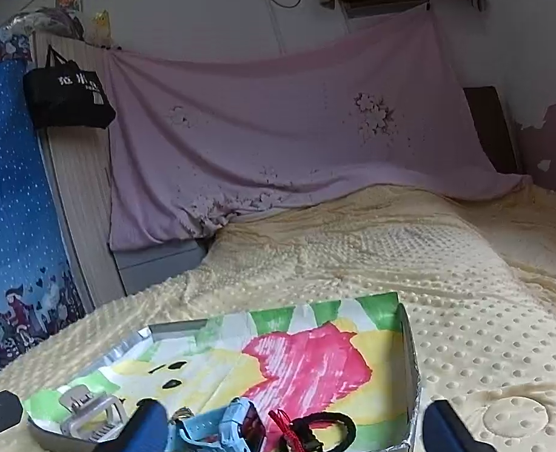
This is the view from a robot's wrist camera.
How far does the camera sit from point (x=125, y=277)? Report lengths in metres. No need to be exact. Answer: 1.6 m.
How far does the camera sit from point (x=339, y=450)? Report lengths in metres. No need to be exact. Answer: 0.2 m.
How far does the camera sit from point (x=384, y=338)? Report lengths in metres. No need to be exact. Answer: 0.4 m.
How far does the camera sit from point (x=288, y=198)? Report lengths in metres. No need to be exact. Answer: 1.5 m.
